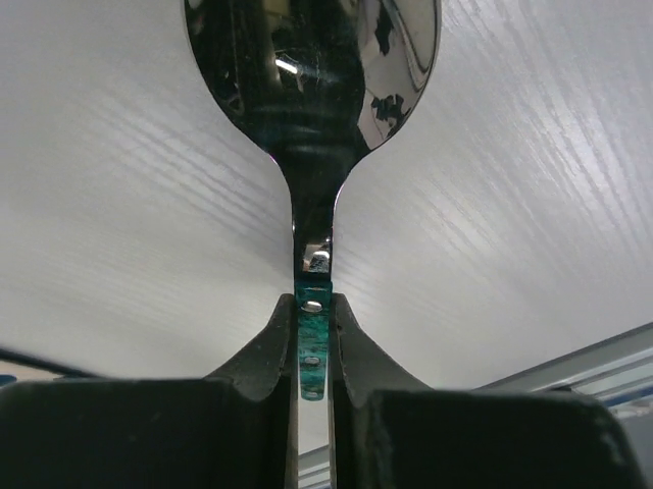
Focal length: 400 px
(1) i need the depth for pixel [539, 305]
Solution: Maybe 187 mm.
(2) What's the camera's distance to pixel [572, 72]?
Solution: The depth is 108 mm.
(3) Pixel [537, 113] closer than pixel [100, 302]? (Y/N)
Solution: Y
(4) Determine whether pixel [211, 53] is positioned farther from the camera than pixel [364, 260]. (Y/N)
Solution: N
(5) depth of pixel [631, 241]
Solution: Pixel [631, 241] sits about 159 mm away.
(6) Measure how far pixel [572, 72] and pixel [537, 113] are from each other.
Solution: About 13 mm apart.
